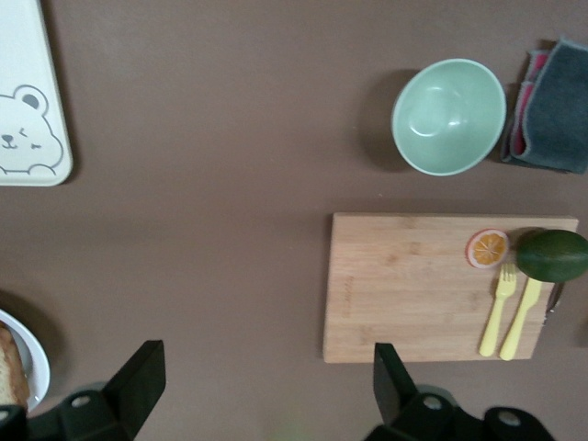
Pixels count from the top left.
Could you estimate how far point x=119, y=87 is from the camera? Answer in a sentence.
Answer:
That's 39.9 cm.
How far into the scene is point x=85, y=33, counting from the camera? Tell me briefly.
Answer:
About 37.8 cm.
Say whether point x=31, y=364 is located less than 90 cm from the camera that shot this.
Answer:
yes
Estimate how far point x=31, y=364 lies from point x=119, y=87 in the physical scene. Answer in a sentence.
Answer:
The distance is about 40.8 cm.
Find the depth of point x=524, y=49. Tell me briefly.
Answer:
40.5 cm.
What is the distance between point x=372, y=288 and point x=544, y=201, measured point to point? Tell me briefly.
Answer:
Close to 25.8 cm.
